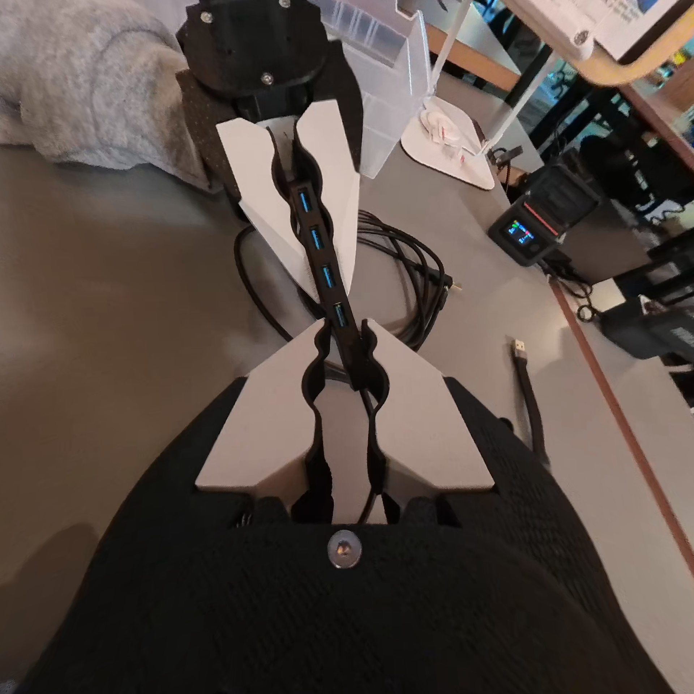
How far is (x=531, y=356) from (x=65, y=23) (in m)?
0.448

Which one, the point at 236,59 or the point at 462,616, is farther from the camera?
the point at 236,59

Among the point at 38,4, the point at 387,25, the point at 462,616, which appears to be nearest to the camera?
the point at 462,616

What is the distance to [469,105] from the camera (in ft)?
1.914

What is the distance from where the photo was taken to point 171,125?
20.6 cm

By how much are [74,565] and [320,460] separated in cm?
12.5

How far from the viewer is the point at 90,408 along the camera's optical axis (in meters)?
0.161

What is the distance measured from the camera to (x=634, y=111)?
136.1 centimetres

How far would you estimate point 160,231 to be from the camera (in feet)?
0.727

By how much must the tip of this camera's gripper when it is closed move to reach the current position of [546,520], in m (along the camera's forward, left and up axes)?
(-0.096, -0.040, -0.048)

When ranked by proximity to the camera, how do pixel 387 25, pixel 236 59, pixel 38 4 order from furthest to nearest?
pixel 387 25 > pixel 38 4 > pixel 236 59

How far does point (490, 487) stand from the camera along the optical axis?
2.50 inches

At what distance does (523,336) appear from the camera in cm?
33.1

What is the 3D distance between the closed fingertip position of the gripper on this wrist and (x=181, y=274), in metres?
0.141

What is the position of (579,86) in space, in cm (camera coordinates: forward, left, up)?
(152.6, -121.8, 136.3)

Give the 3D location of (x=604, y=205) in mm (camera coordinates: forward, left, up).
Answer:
(452, -401, 219)

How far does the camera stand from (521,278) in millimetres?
379

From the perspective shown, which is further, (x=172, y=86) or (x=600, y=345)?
(x=600, y=345)

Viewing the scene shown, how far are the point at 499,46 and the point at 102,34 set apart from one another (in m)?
0.896

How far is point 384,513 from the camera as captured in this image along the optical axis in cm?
19.4

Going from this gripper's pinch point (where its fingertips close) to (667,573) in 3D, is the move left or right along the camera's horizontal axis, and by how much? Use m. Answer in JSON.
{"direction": "right", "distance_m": 0.285}

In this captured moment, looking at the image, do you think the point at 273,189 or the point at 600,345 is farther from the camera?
the point at 600,345

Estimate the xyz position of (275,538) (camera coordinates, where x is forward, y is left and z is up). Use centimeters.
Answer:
(5.1, 1.3, -3.4)

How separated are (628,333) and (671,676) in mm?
325

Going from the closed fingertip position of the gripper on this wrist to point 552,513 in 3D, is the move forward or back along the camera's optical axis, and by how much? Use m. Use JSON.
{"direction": "back", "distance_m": 0.095}

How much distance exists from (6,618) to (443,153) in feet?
1.940

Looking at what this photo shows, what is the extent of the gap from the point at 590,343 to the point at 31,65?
56.9 centimetres
